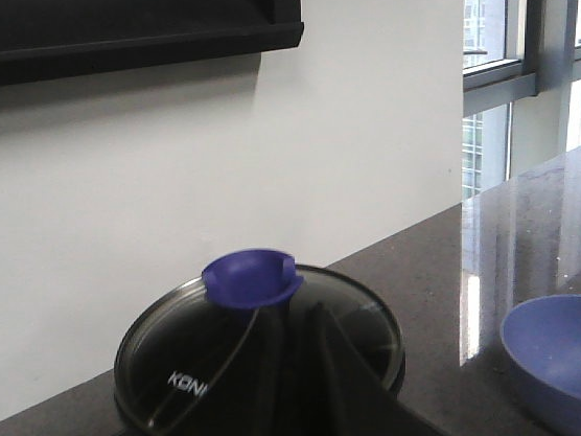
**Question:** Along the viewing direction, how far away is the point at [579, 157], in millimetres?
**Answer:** approximately 1001 mm

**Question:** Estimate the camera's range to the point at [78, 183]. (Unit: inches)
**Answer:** approximately 18 in

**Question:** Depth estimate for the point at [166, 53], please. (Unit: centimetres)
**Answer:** approximately 42 cm

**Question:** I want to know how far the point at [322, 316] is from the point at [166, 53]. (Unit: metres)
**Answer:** approximately 0.37 m

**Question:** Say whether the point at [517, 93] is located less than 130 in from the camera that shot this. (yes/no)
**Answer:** yes

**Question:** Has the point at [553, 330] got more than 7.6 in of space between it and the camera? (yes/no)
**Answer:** yes

